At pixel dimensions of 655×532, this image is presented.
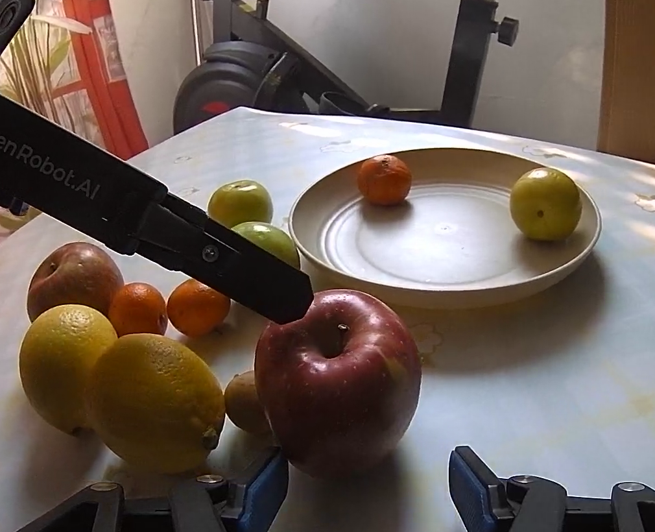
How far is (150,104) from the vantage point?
1321 mm

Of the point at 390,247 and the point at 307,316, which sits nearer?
the point at 307,316

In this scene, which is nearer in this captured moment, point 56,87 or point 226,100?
point 56,87

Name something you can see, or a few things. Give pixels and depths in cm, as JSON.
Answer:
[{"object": "plate", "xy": [443, 272], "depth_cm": 27.3}, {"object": "red apple", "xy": [338, 383], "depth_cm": 12.5}]

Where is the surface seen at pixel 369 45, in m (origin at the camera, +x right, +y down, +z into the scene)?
(0.099, -0.590, 1.190)

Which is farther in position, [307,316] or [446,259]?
[446,259]

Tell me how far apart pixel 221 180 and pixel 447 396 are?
336 millimetres

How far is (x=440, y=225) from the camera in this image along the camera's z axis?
31.8 cm

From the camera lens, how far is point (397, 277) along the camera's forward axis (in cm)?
27.7

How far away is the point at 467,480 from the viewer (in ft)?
0.34

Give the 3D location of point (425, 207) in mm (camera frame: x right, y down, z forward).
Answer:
(69, -43, 342)

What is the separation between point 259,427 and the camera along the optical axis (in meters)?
0.19

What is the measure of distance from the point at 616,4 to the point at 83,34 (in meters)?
0.89

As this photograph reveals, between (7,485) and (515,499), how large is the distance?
0.24 metres

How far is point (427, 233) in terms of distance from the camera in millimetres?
313

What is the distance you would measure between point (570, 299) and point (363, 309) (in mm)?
155

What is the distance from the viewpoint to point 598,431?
0.555 ft

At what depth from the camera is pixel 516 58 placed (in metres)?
1.00
